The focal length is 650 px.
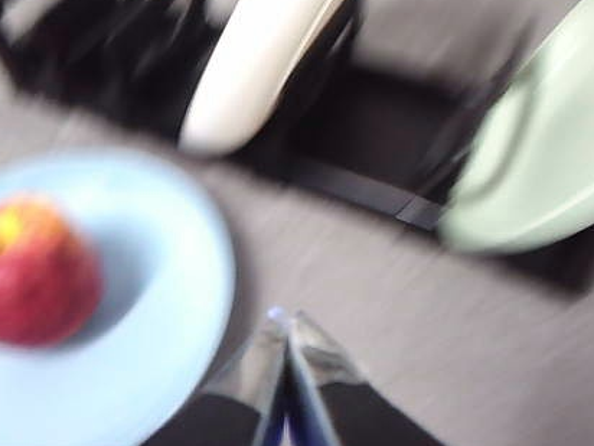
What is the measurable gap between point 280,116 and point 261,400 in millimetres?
280

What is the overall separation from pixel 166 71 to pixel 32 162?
0.112m

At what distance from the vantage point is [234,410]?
0.092 m

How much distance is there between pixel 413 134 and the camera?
1.370 feet

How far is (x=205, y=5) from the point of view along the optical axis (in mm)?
472

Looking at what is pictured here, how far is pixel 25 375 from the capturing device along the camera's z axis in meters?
0.337

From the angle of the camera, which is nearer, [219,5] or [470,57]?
[470,57]

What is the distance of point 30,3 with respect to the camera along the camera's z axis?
1.748 ft

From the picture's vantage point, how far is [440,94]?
42.5 cm

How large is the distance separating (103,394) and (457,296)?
0.625ft

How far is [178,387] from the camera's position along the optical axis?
321 mm

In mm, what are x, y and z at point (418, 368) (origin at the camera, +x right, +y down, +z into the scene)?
(61, 73, 330)

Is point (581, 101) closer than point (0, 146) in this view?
Yes

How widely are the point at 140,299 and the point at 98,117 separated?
0.488 ft

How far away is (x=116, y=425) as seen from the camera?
318 mm

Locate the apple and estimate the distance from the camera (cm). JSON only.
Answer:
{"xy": [18, 270], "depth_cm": 29.9}

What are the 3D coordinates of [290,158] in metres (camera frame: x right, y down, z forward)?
(-0.004, -0.039, 0.392)

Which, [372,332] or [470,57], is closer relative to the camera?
[372,332]

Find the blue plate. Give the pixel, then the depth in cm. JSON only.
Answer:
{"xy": [126, 355], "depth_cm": 33.9}
